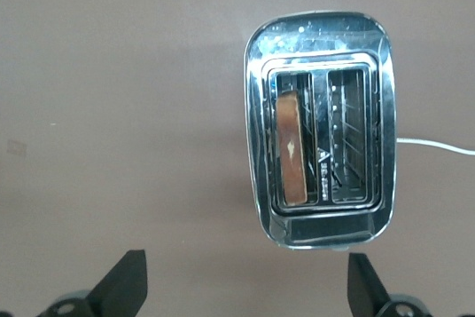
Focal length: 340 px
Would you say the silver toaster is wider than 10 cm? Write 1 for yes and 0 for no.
1

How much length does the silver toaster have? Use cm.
About 24.6 cm

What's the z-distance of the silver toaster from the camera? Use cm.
About 34.4 cm

